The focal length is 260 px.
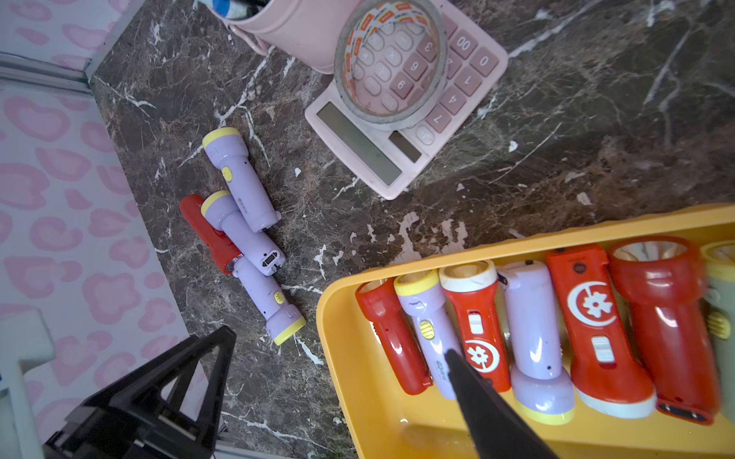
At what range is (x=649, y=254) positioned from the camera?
17.6 centimetres

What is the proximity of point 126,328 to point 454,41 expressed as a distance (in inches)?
26.56

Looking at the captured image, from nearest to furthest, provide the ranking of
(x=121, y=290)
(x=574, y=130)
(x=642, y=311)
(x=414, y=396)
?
1. (x=642, y=311)
2. (x=574, y=130)
3. (x=414, y=396)
4. (x=121, y=290)

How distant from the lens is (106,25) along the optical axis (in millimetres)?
434

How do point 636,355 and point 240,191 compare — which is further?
point 240,191

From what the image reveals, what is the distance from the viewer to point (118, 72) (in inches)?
16.95

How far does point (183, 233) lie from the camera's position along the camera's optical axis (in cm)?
43.5

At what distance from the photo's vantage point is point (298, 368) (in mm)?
372

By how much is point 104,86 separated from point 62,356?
0.427m

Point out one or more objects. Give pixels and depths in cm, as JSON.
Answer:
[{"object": "tape roll", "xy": [391, 67], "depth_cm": 23.0}, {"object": "pink calculator", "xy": [397, 159], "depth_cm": 26.3}]

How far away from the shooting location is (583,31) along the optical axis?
0.704 ft

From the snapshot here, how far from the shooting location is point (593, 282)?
19.3 cm

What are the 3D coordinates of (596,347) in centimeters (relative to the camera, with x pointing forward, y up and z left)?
(19.7, -8.5, -18.0)

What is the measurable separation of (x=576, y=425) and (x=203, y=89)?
560mm

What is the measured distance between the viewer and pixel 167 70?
387 mm

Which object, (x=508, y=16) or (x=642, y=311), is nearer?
(x=642, y=311)

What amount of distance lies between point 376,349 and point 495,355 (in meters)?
0.130

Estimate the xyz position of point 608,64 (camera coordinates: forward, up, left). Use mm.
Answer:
(211, 126, -203)
